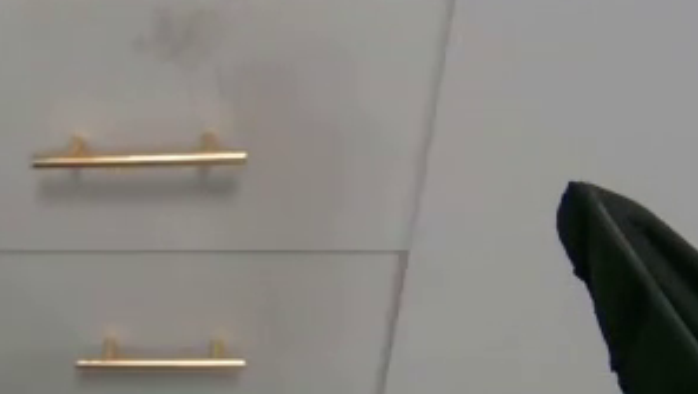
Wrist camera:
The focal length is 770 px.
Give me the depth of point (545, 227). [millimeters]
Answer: 669 millimeters
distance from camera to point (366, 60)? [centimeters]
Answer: 54.1 centimeters
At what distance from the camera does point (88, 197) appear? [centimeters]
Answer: 57.9 centimeters
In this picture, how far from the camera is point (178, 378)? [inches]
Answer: 29.6 inches
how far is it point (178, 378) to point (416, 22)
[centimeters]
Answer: 43.0 centimeters
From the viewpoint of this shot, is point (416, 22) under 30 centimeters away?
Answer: No
